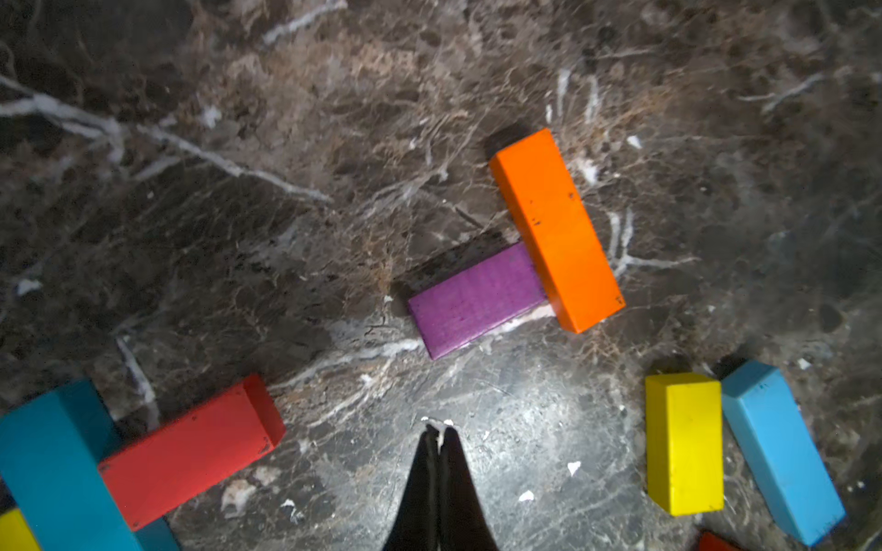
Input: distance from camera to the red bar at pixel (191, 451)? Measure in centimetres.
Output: 12.4 cm.
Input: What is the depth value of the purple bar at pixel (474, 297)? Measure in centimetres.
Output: I'd estimate 13.9 cm.
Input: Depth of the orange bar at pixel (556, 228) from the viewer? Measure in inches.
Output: 5.7 in.
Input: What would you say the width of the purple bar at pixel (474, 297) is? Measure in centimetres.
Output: It's about 2.8 cm across.
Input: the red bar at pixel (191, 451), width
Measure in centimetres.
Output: About 2.9 cm.
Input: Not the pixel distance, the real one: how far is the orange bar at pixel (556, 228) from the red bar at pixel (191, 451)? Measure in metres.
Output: roughly 0.178 m
